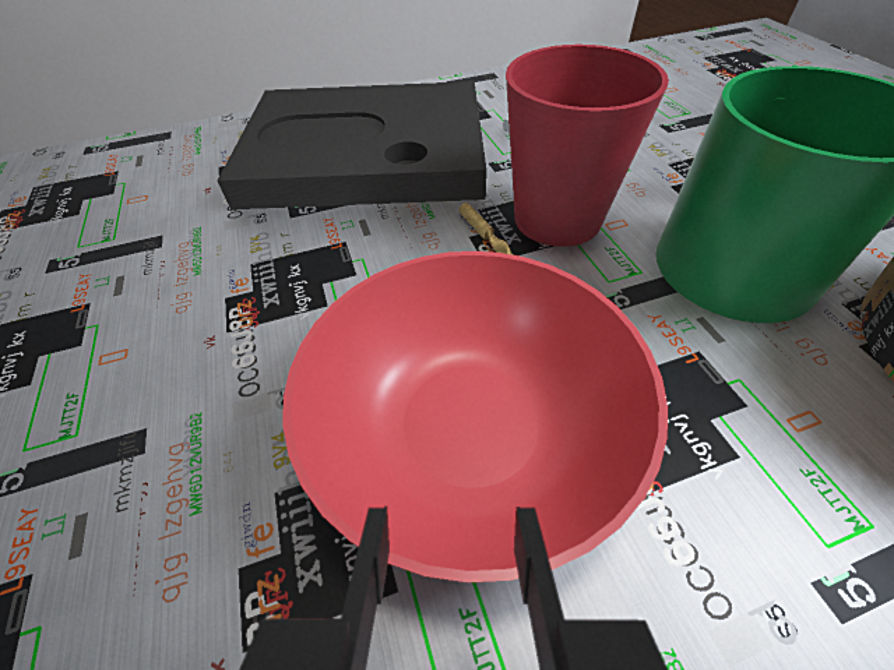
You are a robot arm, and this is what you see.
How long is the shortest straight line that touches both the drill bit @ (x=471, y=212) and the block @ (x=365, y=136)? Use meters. 0.013
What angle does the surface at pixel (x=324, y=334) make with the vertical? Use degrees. 25
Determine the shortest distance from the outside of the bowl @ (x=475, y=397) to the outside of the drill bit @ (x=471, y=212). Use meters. 0.043
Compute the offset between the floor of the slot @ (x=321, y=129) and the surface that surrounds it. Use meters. 0.004
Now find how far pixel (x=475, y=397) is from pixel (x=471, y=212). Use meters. 0.138
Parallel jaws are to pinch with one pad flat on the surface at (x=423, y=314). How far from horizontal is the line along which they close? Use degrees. 39
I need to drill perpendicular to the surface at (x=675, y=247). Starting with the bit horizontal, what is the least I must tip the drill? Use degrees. 0
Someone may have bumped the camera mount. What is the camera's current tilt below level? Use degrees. 51
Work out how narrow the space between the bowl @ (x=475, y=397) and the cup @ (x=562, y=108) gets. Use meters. 0.058
